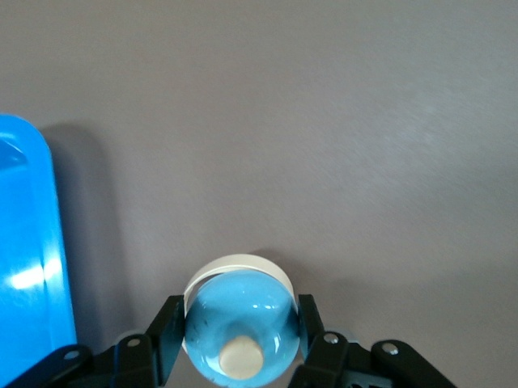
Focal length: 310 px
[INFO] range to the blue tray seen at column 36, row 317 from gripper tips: 14.0 cm
